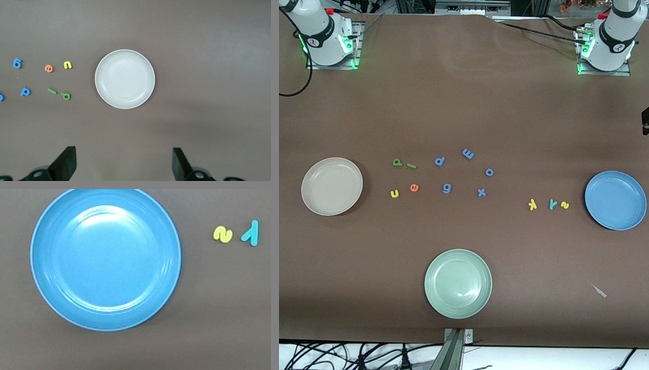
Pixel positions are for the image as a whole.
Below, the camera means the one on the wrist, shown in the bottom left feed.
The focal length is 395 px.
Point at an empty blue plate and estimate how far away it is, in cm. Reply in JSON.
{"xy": [107, 256], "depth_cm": 53.4}
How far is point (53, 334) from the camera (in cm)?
55.3
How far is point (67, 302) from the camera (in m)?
0.532
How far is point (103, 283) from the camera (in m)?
0.537
